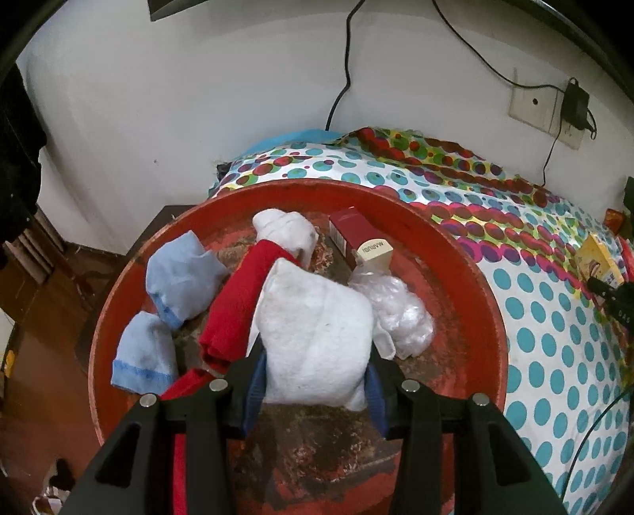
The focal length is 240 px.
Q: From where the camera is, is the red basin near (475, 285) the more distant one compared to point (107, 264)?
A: No.
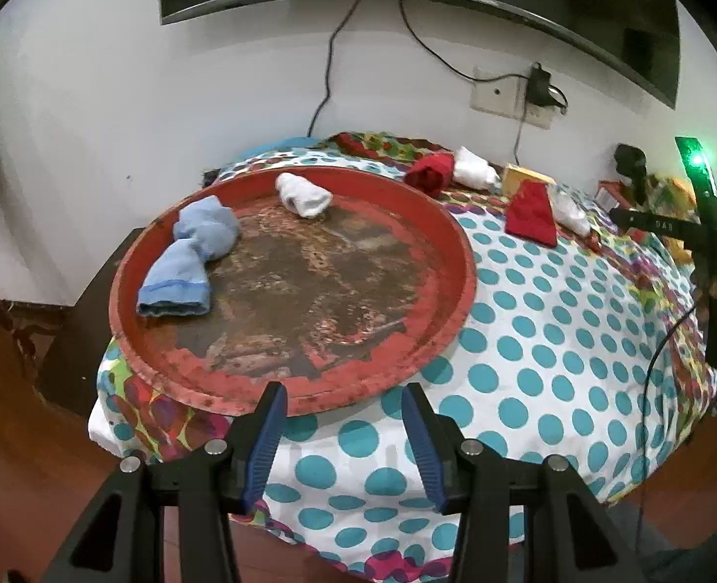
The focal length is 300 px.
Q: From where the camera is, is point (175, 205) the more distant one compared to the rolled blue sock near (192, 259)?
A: Yes.
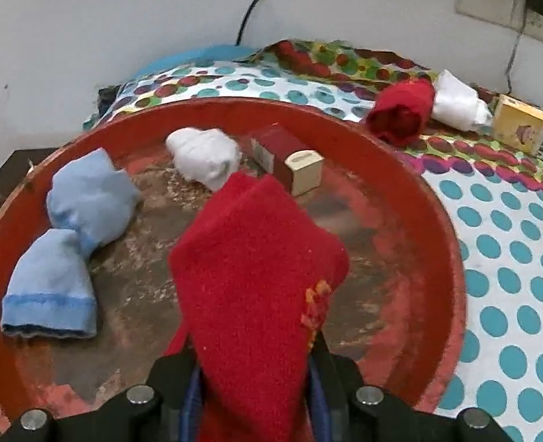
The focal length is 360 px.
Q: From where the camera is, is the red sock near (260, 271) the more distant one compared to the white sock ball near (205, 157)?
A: No.
